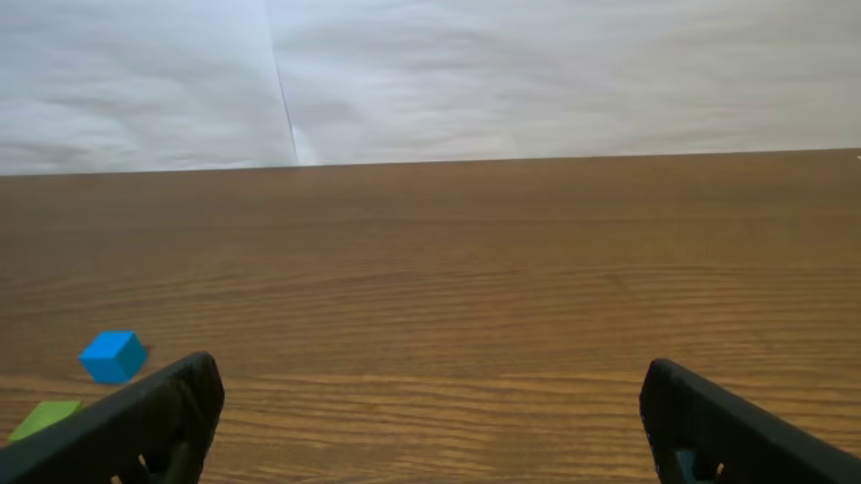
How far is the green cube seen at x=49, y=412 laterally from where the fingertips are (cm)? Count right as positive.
-23
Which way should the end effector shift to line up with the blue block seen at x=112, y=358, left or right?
left
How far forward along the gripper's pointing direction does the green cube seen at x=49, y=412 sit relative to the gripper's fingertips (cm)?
11
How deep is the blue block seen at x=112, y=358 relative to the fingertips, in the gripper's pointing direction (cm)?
16
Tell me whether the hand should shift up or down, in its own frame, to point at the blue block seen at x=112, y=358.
down
